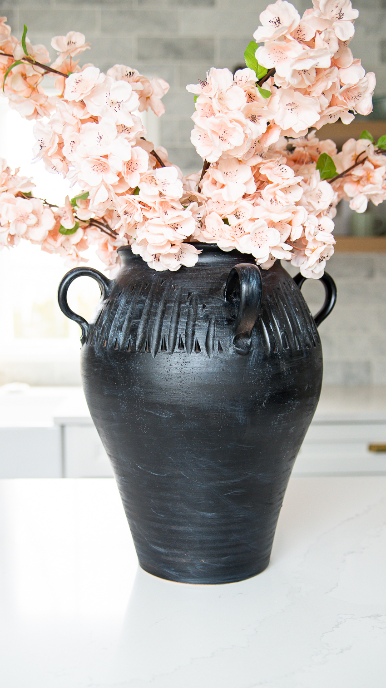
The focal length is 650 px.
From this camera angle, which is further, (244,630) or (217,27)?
(217,27)

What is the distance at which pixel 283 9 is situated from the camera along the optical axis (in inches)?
19.8

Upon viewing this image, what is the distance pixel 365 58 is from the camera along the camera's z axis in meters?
2.77

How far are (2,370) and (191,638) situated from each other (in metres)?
2.47

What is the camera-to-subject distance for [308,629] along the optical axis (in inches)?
22.6

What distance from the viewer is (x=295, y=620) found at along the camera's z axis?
591mm

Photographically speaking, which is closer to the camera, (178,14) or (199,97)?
(199,97)

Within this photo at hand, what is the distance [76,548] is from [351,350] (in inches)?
88.5

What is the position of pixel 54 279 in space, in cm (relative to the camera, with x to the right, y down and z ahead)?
(-63, -30, 298)

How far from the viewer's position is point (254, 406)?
59 cm

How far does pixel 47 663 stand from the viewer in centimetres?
52

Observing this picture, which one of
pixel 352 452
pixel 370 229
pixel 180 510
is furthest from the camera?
pixel 370 229

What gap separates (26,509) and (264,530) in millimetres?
398

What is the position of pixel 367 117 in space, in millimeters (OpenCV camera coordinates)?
(669, -868, 2508)

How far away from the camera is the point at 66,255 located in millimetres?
710

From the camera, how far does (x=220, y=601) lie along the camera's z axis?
0.63 meters

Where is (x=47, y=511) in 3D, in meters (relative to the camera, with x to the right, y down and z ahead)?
(-0.20, 0.23, 0.91)

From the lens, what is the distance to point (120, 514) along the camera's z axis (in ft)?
2.92

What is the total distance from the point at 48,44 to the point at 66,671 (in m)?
2.78

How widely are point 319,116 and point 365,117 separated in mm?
2289

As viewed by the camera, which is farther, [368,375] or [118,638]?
[368,375]

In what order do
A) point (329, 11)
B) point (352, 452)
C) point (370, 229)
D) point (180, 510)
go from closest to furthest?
point (329, 11)
point (180, 510)
point (352, 452)
point (370, 229)

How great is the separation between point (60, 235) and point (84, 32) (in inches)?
93.3
